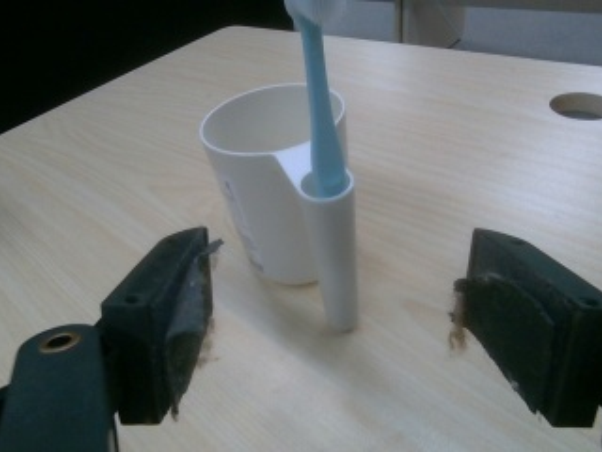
- measured depth of point (506, 64): 16.3 inches
- narrow white tube holder in frame: yes
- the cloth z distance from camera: can't see any cloth
- less depth (point (529, 375) vs the light blue toothbrush): point (529, 375)
- depth of the white cup: 7.4 inches
